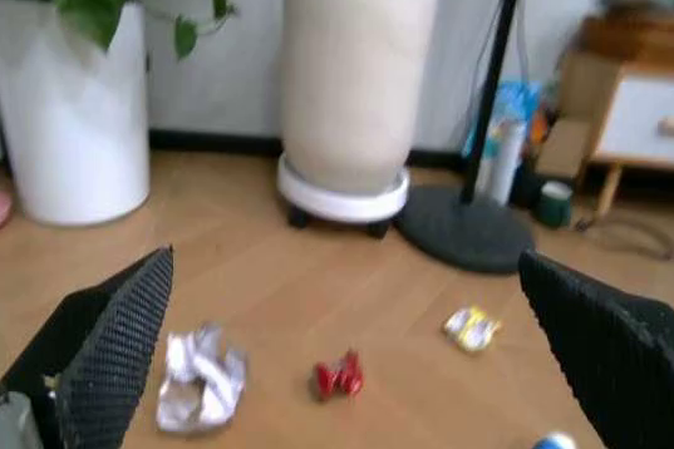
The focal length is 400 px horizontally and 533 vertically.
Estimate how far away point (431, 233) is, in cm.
111.3
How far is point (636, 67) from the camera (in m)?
1.23
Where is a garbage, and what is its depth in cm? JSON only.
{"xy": [203, 381], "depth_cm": 66.1}
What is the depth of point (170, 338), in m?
0.67
